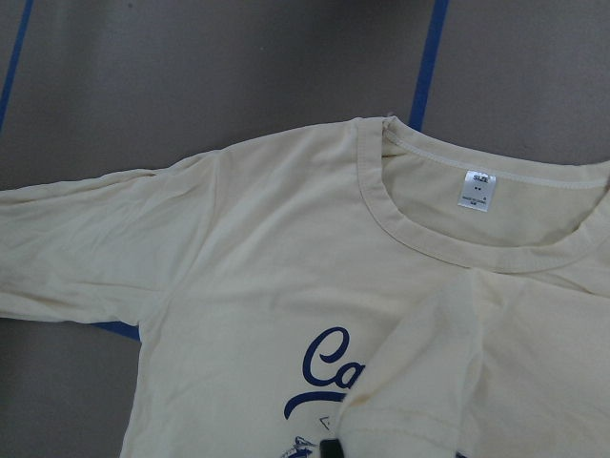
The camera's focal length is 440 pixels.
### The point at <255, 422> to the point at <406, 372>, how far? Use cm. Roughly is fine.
14cm

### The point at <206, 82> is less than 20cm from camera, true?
nope

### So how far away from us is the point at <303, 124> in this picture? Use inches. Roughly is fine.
14in

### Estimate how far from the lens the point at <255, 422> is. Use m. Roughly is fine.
0.33m

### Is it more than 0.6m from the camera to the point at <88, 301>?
nope

